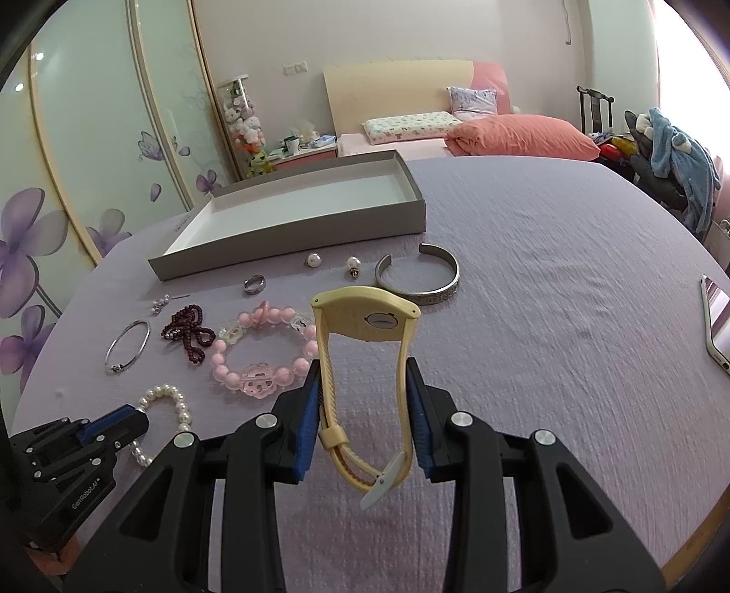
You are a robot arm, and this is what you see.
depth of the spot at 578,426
About 0.112 meters.
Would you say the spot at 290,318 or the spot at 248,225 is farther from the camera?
The spot at 248,225.
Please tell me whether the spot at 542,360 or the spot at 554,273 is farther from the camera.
The spot at 554,273.
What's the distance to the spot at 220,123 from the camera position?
About 1.696 meters.
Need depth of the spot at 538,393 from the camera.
About 0.134 meters.
